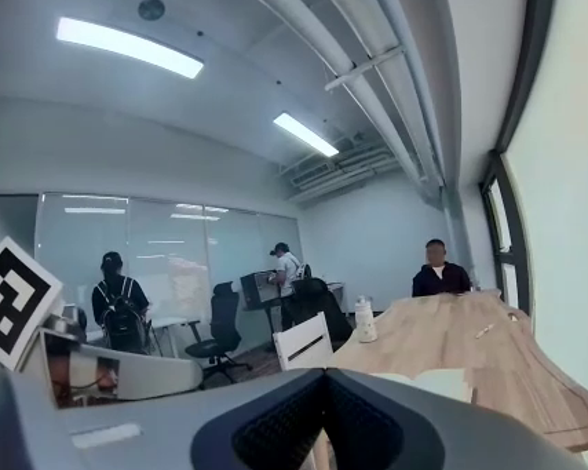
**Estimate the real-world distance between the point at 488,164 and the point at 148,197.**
12.4 feet.

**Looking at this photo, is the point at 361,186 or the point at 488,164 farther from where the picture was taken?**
The point at 361,186.

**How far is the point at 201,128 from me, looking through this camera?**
9.7 feet.

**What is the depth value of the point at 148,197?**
8.3 feet.

